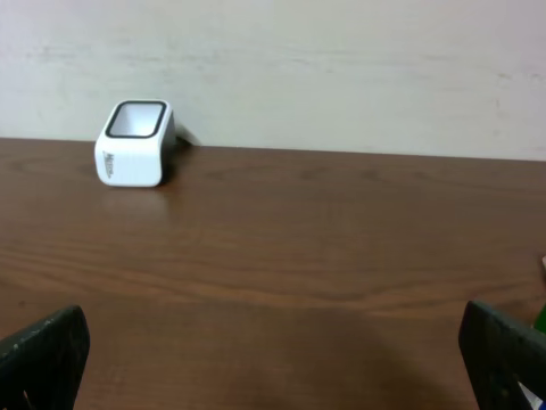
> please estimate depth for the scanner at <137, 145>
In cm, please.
47 centimeters.
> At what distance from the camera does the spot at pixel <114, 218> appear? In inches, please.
17 inches.
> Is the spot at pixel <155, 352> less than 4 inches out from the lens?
No.
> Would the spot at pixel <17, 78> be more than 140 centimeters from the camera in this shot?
No.
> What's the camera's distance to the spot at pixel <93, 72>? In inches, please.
23 inches.
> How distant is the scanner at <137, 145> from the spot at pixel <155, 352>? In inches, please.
11 inches.
